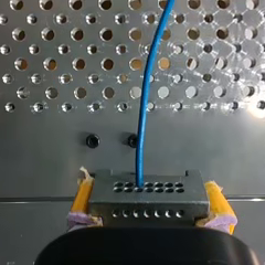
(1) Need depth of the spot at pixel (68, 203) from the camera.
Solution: About 25.2 cm
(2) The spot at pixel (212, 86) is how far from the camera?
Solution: About 23.6 cm
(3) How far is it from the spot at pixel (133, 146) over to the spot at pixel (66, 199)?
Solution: About 6.5 cm
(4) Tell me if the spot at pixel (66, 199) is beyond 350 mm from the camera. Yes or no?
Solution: No
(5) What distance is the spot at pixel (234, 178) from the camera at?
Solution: About 24.6 cm
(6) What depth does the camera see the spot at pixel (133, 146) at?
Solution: About 24.1 cm
